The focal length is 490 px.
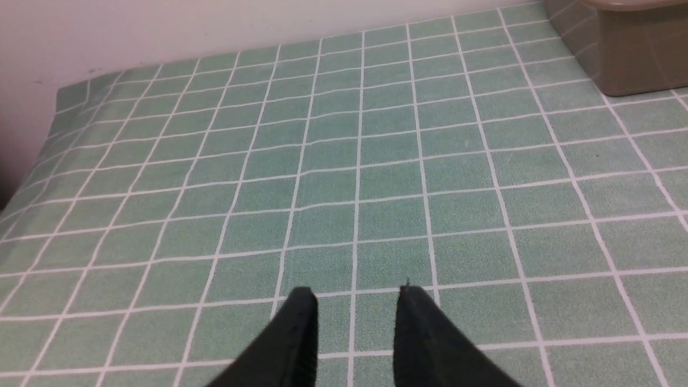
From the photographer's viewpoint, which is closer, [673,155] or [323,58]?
[673,155]

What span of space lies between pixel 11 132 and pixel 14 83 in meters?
0.082

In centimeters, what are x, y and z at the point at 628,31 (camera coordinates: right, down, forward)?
(19.4, -11.0, 33.9)

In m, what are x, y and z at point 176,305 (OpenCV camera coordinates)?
(-0.104, 0.070, 0.308)

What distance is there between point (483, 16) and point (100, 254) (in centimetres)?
43.1

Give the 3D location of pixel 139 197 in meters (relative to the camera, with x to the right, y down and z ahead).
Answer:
(-0.164, 0.004, 0.399)

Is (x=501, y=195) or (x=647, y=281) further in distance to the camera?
(x=501, y=195)

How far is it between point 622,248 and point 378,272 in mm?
139

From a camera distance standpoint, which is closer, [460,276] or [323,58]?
[460,276]

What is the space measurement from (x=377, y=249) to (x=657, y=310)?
0.499 feet

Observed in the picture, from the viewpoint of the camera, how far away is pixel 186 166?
0.421 m

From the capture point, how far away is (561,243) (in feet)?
0.947

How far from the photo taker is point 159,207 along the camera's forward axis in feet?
1.265

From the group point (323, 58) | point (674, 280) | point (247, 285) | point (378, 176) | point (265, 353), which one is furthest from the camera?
point (323, 58)

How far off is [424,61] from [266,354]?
0.433 m

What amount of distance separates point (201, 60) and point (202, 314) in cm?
36.7

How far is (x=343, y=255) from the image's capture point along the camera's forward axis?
31.3 cm

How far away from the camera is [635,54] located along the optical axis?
13.93 inches

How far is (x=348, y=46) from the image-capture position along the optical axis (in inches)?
20.96

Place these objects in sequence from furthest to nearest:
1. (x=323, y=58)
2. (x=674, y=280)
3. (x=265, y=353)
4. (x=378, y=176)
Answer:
(x=323, y=58) > (x=378, y=176) > (x=674, y=280) > (x=265, y=353)

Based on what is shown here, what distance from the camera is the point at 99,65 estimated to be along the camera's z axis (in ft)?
1.976

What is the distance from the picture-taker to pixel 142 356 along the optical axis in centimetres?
28.5

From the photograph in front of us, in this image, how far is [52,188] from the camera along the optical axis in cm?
43.4
